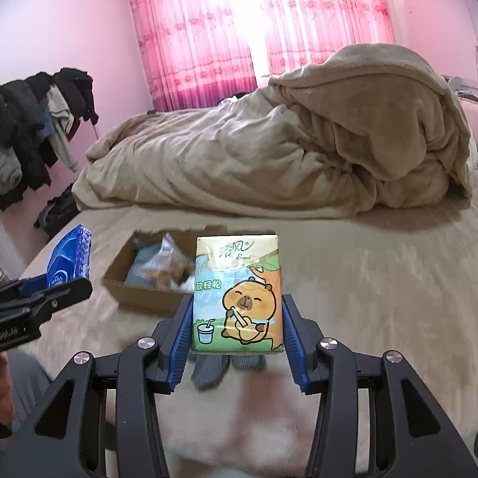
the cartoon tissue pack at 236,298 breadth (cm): 4
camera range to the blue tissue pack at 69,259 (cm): 16
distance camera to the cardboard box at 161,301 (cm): 29
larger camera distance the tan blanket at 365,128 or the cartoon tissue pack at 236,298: tan blanket
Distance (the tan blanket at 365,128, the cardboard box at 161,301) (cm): 43
